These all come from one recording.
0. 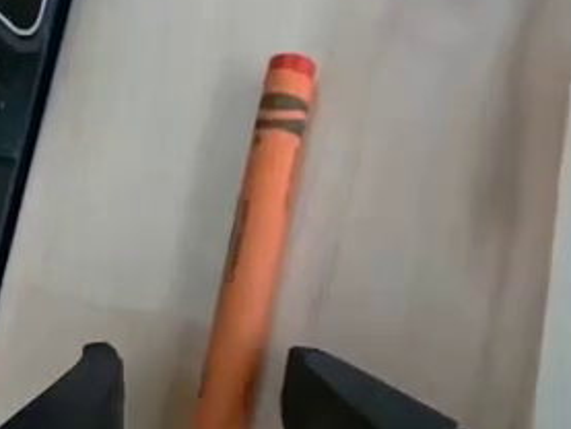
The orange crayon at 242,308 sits 10.9 centimetres from the camera.
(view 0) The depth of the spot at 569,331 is 10.8 centimetres.
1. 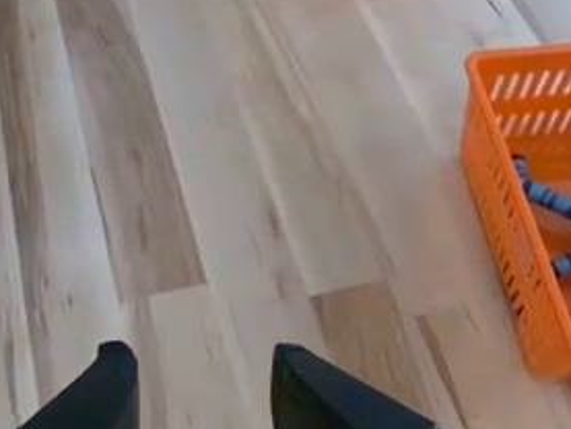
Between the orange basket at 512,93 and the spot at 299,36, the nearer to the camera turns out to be the orange basket at 512,93.
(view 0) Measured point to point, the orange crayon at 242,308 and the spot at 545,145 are 5.5 centimetres apart.
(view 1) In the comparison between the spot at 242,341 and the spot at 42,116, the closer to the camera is the spot at 242,341.
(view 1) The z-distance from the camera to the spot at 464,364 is 31.4 centimetres.
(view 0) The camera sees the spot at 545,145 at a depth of 11.7 centimetres.
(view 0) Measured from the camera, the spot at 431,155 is 11.8 centimetres away.
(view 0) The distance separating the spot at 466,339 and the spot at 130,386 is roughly 5.6 centimetres.
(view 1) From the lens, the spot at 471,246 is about 34.7 centimetres away.
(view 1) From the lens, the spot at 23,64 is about 38.3 centimetres away.
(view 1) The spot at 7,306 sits 30.2 centimetres from the camera.
